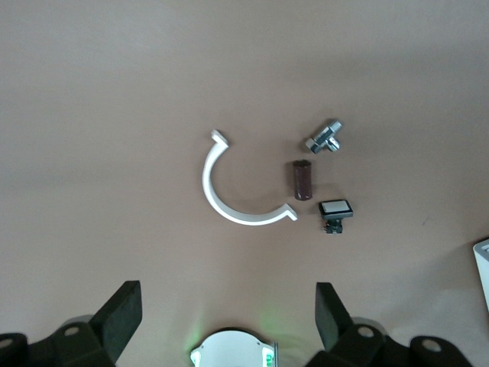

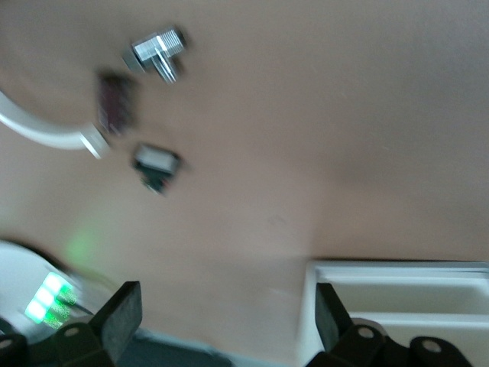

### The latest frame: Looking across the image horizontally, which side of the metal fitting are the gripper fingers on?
Right

